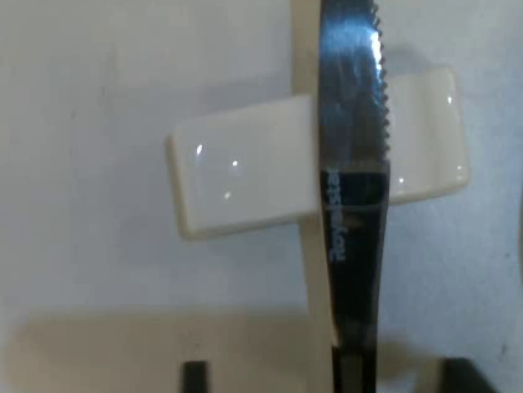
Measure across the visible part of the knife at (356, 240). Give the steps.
Physical size: about 1.5 cm
Endpoints: (325, 241), (384, 240)
Apparent size = sqrt((384 - 325)^2 + (241 - 240)^2) = 59 px
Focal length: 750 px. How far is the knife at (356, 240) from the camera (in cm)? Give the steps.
Distance = focal length * physical size / apparent size = 750 * 1.5 / 59 = 19.1 cm
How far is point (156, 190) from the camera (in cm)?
21.7
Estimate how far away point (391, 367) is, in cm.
20.8
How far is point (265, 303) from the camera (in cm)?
21.3
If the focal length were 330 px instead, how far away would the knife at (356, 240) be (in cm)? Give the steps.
Distance = focal length * physical size / apparent size = 330 * 1.5 / 59 = 8.4 cm
